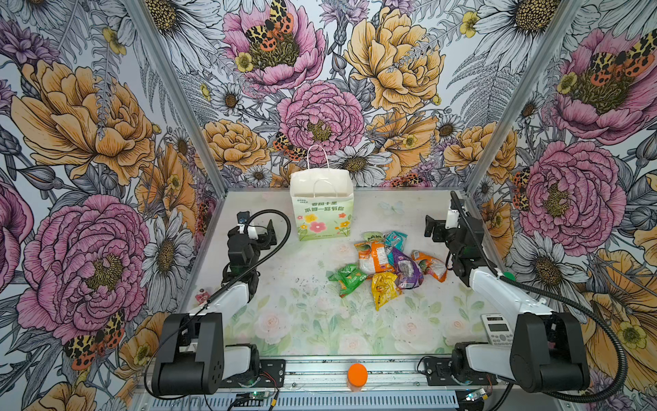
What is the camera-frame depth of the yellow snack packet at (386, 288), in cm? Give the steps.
Edge pixels: (382, 272), (389, 303)
Physical size ≈ 9.9 cm
Size in the image = √((389 - 382)² + (303 - 272)²) = 32 px
Focal length ≈ 260 px
Distance = focal length · physical size / size in the image = 260 · 9.9 / 32 = 80.4 cm
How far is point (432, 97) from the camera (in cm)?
94.8
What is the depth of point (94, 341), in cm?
60.9
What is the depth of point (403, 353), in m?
0.791
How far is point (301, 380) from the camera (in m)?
0.750
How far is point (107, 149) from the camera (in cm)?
64.2
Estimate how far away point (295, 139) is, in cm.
107.3
